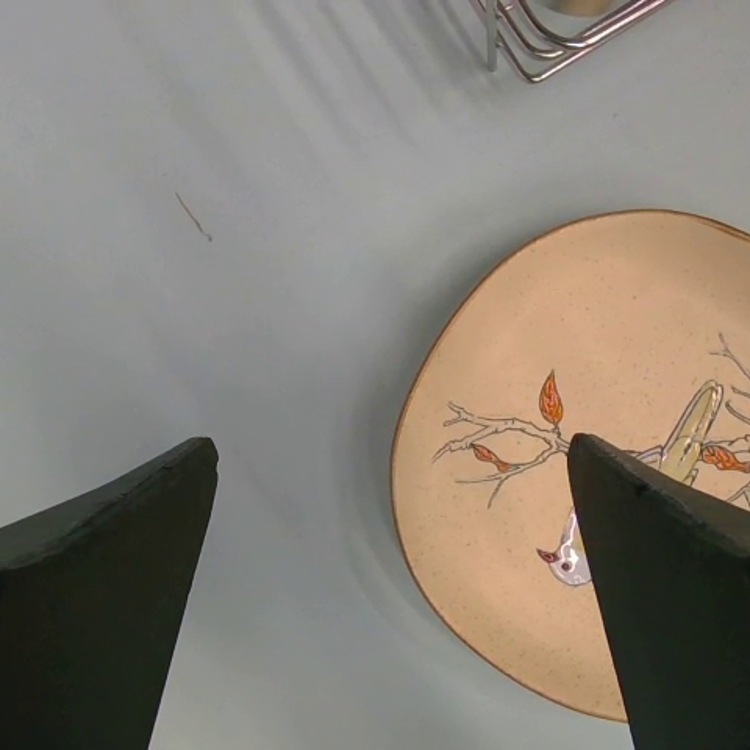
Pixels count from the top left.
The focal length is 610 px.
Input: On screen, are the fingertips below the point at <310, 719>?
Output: no
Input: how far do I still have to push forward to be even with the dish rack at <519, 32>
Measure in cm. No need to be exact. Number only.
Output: 19
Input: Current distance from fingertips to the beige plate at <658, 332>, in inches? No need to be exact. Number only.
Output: 6
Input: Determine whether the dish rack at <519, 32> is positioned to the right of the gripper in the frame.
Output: yes
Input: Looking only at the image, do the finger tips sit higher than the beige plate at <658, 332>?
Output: no
